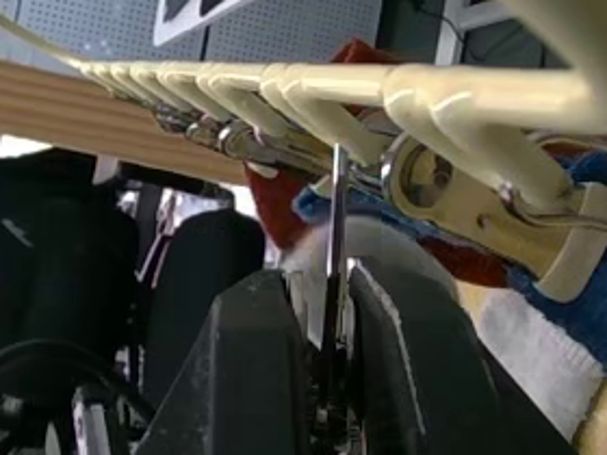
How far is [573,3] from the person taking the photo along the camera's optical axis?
0.07 meters

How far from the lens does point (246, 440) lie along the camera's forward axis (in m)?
0.07

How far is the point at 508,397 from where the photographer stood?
75 millimetres

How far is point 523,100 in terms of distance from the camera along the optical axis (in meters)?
0.08

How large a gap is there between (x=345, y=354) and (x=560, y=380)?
36.8 cm

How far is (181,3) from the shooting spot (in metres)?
1.34

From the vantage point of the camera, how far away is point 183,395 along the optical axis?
0.07 meters

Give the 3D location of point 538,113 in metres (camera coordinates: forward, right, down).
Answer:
(0.080, 0.022, -0.011)

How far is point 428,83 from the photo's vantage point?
85mm

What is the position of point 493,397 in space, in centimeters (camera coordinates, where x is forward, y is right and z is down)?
(7.3, 1.6, 1.4)

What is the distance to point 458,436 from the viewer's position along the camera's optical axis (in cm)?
6.9

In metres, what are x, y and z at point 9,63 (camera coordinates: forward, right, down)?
(0.461, -0.166, -0.092)

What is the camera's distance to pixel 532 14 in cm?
7.4
